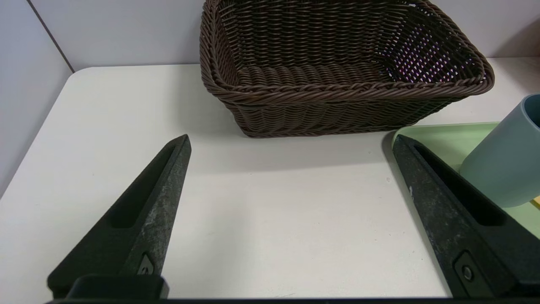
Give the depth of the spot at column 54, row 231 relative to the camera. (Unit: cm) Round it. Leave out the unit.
26
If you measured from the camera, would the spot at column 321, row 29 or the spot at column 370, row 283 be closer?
spot at column 370, row 283
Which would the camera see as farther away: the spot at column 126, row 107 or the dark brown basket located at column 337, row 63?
dark brown basket located at column 337, row 63
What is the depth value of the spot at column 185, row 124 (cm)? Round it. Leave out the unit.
34
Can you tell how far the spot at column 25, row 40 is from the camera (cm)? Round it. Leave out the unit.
32
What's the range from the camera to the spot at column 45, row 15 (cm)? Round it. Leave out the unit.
34
